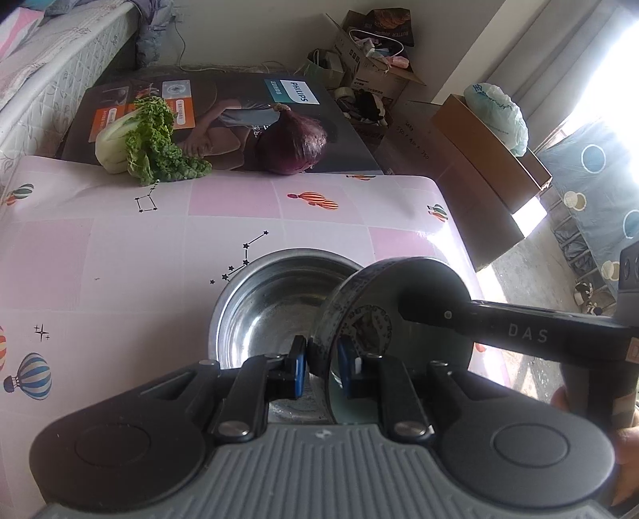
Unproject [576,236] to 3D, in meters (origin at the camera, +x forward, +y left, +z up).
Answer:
(1.619, -1.918, 0.272)

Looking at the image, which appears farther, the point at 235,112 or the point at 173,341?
the point at 235,112

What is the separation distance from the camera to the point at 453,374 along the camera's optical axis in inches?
3.26

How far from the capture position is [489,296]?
1.140 metres

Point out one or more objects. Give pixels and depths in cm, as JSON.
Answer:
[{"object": "steel bowl", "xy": [263, 304], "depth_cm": 24.6}]

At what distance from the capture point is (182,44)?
105.9 centimetres

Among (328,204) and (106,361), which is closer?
(106,361)

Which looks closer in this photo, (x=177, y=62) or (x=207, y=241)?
(x=207, y=241)

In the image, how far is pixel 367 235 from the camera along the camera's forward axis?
0.348m

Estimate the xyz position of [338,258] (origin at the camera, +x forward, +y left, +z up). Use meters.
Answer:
(0.263, -0.015, 0.012)

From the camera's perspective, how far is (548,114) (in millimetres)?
859

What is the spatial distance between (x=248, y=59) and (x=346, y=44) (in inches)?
20.76

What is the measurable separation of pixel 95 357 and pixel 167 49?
159.3 cm

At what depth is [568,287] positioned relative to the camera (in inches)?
60.82

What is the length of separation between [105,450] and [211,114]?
1.738ft

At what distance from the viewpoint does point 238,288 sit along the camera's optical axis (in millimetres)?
220

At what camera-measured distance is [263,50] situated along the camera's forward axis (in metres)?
1.237

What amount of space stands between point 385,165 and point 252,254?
0.862 metres
